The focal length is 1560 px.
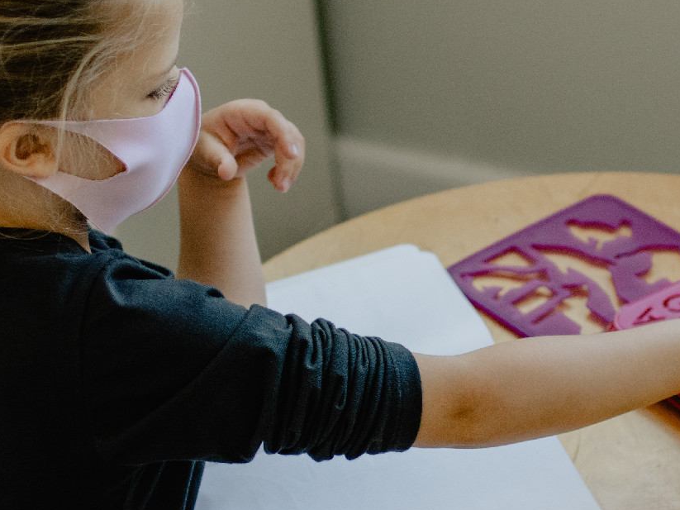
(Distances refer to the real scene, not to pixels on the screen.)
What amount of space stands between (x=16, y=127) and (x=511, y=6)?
1.21 meters

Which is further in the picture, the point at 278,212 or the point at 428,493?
the point at 278,212

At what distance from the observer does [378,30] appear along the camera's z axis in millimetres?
2124

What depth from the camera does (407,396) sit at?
2.91 feet

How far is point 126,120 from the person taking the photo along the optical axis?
3.02ft

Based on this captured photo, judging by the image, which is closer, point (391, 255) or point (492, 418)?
point (492, 418)

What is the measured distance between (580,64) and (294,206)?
1.47 ft

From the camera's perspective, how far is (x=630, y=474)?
3.29ft

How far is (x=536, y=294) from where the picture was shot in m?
1.16

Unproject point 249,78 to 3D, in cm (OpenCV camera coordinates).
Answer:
(-11, -22, 198)

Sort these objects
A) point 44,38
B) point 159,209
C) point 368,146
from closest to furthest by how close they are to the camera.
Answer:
1. point 44,38
2. point 159,209
3. point 368,146

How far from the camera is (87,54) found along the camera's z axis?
874 millimetres

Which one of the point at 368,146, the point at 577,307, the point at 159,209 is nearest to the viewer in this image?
the point at 577,307

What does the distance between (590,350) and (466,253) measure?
28 centimetres

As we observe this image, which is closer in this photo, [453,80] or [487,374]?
[487,374]

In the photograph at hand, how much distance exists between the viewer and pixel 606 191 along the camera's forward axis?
4.13 feet

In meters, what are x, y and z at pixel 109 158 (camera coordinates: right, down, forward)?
(-0.14, -0.06, 0.93)

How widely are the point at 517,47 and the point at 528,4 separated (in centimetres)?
7

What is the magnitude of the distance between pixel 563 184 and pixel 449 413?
42cm

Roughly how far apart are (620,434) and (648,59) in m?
0.99

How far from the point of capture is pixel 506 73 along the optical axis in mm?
2056

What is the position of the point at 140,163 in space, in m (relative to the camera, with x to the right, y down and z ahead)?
(-0.12, -0.05, 0.94)

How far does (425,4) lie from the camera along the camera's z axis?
6.77 ft
